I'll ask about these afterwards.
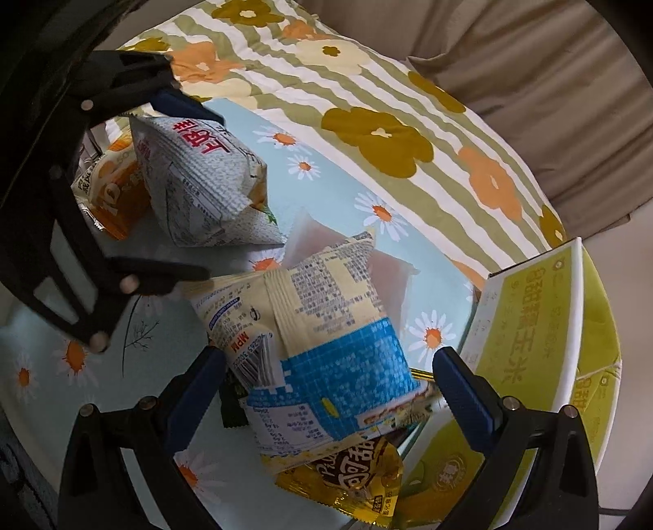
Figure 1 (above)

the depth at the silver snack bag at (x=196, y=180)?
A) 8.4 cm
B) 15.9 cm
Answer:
A
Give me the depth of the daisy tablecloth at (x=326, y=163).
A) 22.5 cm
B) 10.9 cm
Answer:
A
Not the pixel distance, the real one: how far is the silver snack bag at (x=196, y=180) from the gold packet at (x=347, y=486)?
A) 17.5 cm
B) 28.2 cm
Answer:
A
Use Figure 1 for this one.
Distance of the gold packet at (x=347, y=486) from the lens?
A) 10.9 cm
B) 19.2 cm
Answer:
A
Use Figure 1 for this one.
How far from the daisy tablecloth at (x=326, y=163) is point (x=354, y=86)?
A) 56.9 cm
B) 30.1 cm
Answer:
A
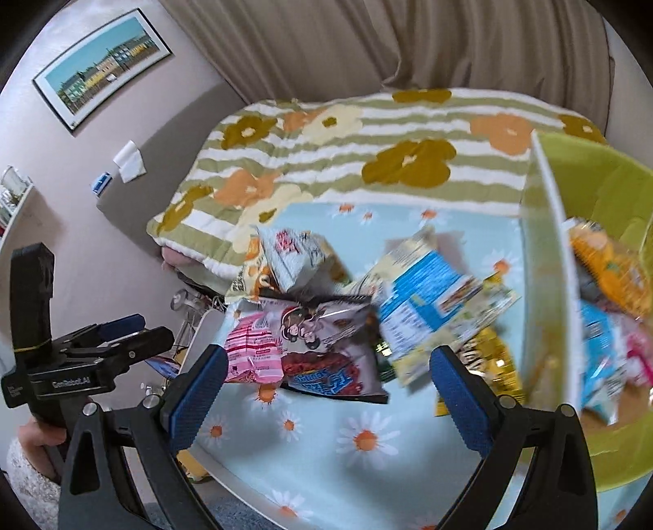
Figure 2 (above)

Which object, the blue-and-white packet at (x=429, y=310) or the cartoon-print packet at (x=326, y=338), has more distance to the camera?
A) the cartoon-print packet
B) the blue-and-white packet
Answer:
A
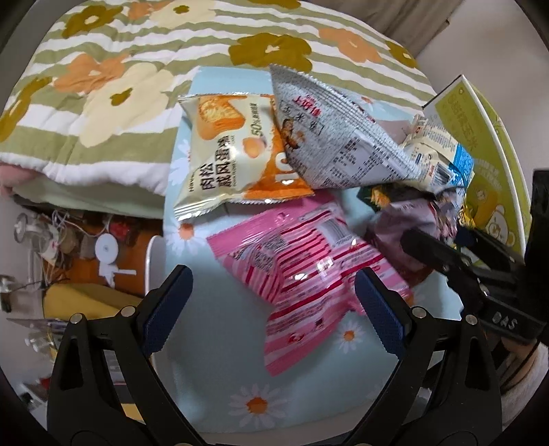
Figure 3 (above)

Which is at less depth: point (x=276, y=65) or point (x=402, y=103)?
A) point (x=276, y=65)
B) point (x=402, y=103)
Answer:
A
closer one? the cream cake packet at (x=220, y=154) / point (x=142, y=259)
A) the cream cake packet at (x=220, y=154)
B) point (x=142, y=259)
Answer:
A
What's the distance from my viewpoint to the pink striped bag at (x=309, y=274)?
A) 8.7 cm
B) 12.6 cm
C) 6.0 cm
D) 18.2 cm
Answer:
B
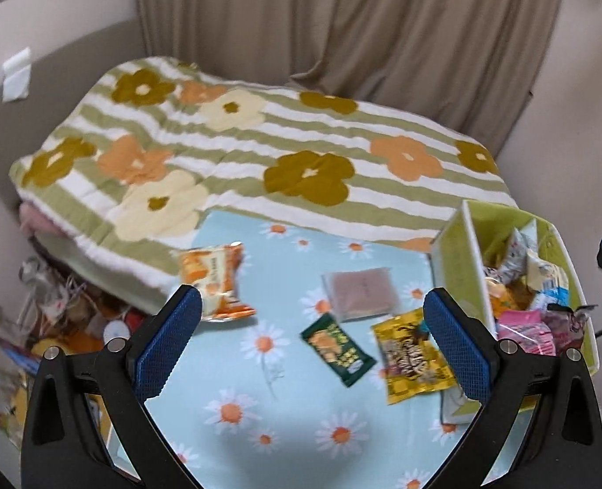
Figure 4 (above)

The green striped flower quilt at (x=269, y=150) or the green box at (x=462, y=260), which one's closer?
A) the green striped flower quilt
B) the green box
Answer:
B
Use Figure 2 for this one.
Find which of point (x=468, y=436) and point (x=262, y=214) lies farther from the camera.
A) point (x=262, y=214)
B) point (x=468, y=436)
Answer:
A
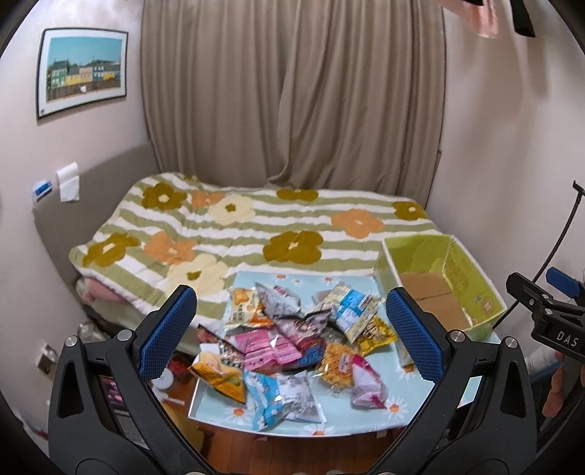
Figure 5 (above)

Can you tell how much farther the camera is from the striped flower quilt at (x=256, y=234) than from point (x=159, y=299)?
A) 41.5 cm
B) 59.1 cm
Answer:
A
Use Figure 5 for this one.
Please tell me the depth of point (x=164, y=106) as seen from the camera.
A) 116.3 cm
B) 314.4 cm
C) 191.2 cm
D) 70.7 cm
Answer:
A
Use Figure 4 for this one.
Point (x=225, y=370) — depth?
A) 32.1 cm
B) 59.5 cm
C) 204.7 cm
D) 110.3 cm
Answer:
A
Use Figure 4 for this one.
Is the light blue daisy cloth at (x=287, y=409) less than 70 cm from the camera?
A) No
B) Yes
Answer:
B
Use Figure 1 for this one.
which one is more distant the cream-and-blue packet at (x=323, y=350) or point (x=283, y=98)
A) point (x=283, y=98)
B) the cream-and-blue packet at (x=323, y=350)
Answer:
A
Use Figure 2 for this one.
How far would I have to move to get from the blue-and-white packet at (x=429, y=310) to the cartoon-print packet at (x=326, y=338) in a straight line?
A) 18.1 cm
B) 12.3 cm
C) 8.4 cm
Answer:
C
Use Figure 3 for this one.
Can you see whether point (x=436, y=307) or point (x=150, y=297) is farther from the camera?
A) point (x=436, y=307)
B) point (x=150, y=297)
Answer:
A
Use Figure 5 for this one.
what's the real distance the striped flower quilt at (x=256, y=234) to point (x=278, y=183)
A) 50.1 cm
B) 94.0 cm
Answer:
A
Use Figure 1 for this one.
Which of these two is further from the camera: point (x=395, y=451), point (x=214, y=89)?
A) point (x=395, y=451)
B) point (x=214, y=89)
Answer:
B
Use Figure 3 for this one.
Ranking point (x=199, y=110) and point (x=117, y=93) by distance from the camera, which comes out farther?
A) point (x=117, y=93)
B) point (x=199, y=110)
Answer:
A
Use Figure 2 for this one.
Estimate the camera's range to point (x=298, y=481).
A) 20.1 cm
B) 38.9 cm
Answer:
A
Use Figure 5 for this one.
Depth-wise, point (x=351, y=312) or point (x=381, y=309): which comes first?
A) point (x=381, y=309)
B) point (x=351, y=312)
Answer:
B
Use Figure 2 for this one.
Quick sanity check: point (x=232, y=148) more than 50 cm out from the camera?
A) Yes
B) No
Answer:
A
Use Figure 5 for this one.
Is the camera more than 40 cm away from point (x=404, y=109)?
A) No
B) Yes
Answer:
B
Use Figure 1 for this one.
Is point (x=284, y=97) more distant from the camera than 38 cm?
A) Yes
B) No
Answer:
A
